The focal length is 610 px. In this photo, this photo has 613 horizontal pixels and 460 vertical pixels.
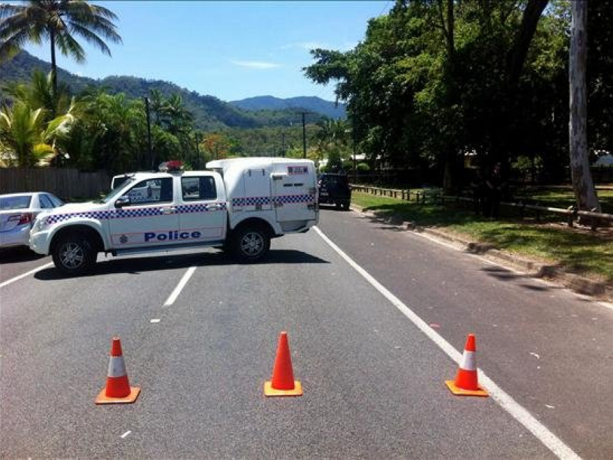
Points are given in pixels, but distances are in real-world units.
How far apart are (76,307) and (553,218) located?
48.8ft

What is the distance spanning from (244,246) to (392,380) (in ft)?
23.9

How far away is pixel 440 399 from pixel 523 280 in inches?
249

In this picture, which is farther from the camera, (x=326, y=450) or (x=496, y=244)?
(x=496, y=244)

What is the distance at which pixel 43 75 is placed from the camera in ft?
106

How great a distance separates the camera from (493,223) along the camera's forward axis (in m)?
17.9

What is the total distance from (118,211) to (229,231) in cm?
222

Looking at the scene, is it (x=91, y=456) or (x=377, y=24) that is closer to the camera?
(x=91, y=456)

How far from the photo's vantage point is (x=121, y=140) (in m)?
46.3

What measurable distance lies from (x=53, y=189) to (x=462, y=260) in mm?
11733

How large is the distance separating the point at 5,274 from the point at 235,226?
4.26m

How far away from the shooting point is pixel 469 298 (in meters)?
9.06

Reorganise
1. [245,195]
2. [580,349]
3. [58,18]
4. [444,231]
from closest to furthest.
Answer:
1. [580,349]
2. [245,195]
3. [444,231]
4. [58,18]

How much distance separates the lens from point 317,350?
6293 mm

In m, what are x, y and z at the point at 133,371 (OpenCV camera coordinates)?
(-1.60, 1.31, 5.62)

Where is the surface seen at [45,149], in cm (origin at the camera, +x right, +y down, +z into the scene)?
(-1113, -343, 2586)

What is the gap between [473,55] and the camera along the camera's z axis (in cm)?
2233

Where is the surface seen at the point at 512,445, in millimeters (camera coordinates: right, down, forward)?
(1435, 1502, 4230)

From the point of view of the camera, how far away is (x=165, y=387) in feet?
17.2

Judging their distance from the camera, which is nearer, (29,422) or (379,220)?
(29,422)

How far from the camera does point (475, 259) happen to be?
1341cm

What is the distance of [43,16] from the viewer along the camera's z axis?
31875 mm

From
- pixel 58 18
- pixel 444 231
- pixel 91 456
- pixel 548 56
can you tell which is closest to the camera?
pixel 91 456
